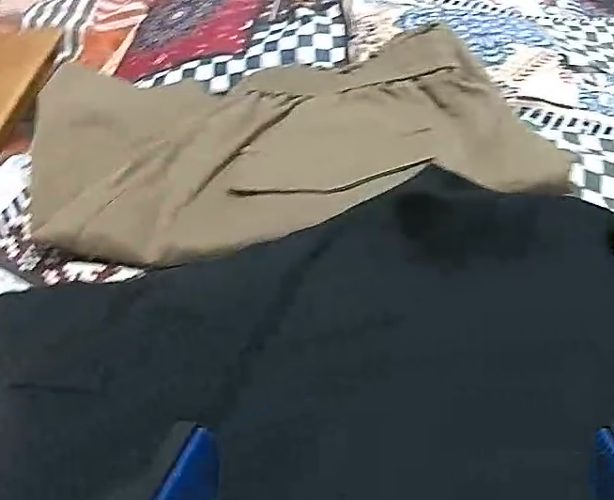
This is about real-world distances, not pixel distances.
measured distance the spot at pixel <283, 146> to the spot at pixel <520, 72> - 18.4 centimeters
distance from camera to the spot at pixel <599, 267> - 22.6 centimeters
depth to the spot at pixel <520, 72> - 38.6 centimeters
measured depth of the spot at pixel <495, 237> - 24.3 centimeters
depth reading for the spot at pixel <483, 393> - 19.3 centimeters
